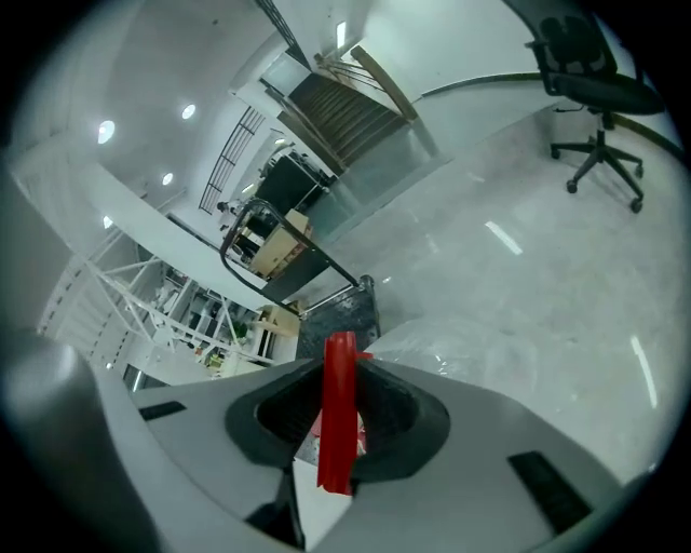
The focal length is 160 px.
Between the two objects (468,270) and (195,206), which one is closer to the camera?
(468,270)

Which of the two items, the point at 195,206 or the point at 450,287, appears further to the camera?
the point at 195,206

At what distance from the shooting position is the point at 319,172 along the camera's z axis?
8.075 feet

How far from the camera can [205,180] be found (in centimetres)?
526.7

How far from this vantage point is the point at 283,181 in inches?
80.44

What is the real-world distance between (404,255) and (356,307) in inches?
18.47

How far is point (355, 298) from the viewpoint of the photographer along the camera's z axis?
0.863 m

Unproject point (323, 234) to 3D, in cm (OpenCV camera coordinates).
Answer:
(-16.4, -39.0, 138.8)

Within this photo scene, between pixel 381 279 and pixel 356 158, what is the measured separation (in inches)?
88.52

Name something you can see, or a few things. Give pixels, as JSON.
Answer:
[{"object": "red strip", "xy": [340, 412]}]

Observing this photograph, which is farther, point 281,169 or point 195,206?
point 195,206

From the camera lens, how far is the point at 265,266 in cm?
157.6

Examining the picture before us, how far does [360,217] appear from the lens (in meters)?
1.049

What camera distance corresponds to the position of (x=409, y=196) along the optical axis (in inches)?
33.84

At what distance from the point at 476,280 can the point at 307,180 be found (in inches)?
89.16

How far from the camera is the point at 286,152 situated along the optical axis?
224.1cm

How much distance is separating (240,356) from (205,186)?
27.128ft

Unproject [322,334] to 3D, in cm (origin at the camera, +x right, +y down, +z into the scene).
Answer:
(-11.4, 31.4, 90.9)
